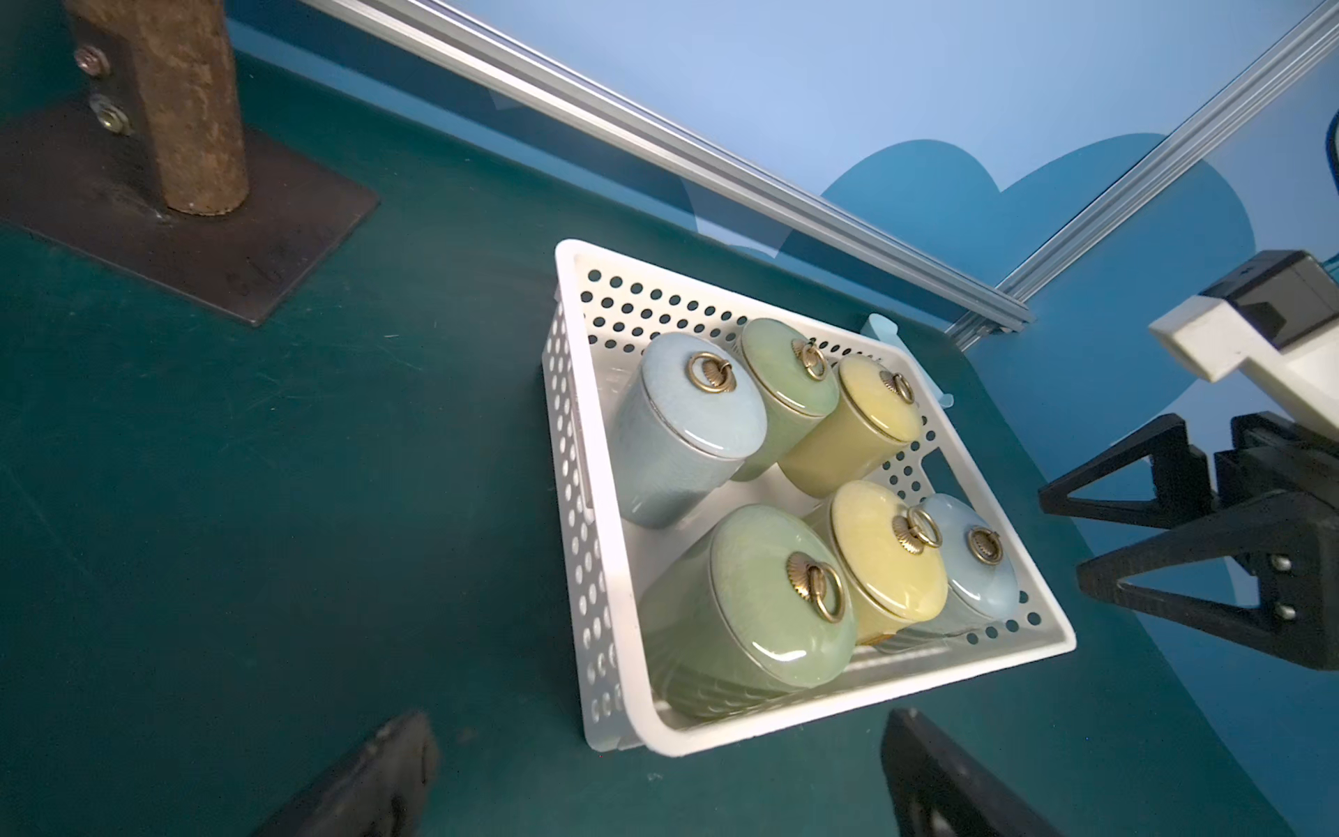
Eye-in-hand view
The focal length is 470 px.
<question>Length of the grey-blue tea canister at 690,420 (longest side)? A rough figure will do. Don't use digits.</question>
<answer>one hundred six millimetres</answer>
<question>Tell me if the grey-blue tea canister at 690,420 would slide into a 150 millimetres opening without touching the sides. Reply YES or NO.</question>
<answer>YES</answer>
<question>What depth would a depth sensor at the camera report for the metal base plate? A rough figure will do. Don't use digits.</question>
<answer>two hundred forty-nine millimetres</answer>
